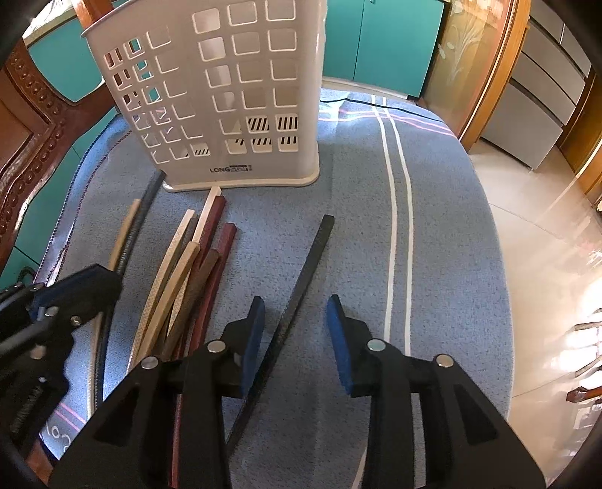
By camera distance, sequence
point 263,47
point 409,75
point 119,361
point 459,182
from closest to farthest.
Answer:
point 263,47, point 119,361, point 459,182, point 409,75

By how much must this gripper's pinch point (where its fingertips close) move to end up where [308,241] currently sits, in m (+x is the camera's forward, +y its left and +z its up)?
(0.012, -0.006, 0.038)

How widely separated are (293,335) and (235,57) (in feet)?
0.478

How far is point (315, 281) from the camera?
0.130 metres

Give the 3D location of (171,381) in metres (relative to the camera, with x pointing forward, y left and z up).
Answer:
(0.063, 0.045, -0.048)

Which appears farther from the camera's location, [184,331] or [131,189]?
[131,189]

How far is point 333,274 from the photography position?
0.131 metres

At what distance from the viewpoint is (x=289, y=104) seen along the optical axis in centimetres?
11.0

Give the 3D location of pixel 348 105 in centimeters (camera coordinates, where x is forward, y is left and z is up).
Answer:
(21.1, -5.4, 14.8)

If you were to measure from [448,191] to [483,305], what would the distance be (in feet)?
0.301

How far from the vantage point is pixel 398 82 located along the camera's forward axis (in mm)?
1024

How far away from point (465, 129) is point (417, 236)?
2.845 ft

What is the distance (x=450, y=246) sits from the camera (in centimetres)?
13.2

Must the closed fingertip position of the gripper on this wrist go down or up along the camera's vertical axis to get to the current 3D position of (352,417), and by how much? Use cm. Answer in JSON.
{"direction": "down", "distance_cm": 5.2}

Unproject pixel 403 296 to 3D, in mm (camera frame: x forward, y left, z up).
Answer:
(122, -61, -30)

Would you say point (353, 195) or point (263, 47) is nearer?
point (263, 47)

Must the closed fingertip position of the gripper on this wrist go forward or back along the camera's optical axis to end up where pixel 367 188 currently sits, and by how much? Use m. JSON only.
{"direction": "forward", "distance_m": 0.028}

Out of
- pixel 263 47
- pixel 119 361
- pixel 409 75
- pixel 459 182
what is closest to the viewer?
pixel 263 47

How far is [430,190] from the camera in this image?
0.153m

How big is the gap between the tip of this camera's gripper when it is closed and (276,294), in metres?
0.016

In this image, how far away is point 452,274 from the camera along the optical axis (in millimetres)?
123

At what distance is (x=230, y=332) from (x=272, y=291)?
0.044 meters

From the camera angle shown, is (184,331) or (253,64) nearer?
(253,64)

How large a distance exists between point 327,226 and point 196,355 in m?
0.105

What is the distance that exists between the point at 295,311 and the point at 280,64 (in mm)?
130

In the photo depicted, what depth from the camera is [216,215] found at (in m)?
0.153

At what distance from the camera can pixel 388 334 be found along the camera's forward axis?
113 mm
